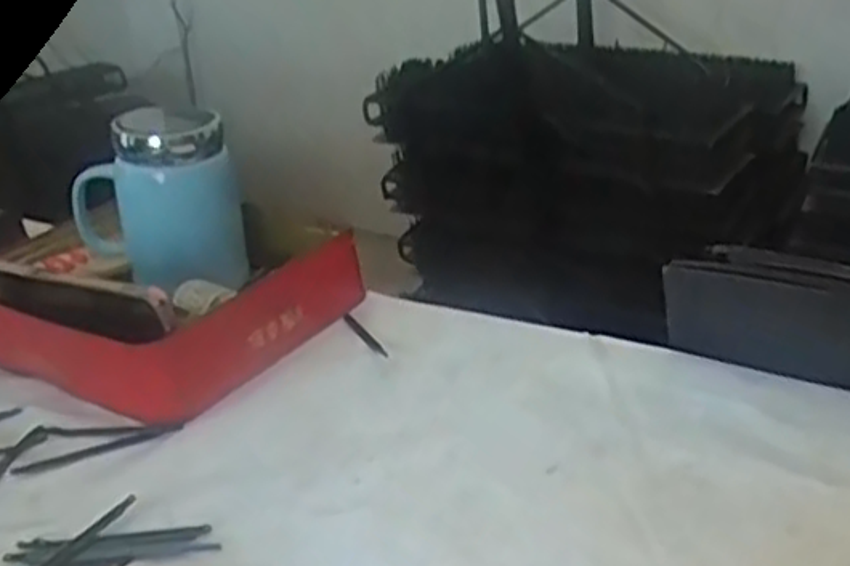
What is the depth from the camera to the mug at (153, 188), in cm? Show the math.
Opposite edges: (169, 107), (169, 292)
True size across the view ≈ 13.9 cm
Apparent size = 292 - 107 = 185 px
Focal length ≈ 980 px
Distance = focal length × true size / apparent size = 980 × 13.9 / 185 = 73.6 cm
